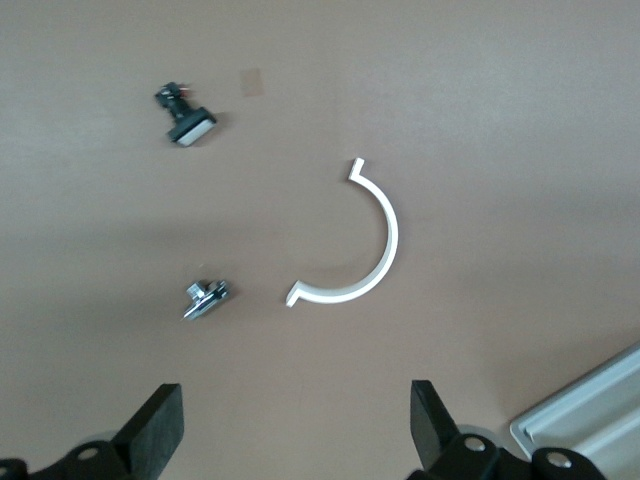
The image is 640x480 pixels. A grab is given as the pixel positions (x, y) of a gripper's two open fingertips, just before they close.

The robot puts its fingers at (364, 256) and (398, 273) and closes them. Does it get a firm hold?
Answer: Yes

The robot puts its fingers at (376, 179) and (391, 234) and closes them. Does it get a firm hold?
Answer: No

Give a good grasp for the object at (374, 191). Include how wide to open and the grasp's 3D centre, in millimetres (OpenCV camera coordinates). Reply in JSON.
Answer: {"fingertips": [[371, 257], [393, 268]], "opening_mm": 32, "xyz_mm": [73, 23, 479]}

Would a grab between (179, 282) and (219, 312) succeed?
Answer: Yes

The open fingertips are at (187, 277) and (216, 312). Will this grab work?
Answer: Yes

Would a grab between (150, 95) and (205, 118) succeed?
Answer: No

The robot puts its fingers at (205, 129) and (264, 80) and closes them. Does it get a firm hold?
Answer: No

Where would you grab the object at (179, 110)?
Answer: [[166, 125], [200, 99]]

